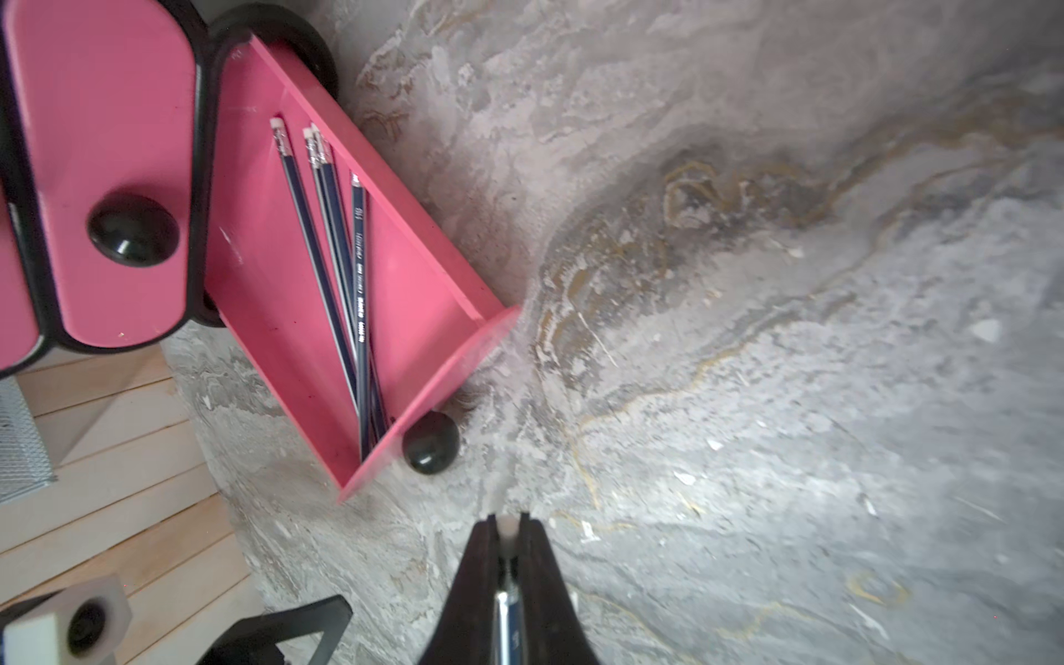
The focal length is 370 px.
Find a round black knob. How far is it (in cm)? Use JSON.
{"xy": [134, 234], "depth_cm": 16.7}
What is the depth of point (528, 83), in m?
0.151
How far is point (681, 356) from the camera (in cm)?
14.4
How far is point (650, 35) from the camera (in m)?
0.125
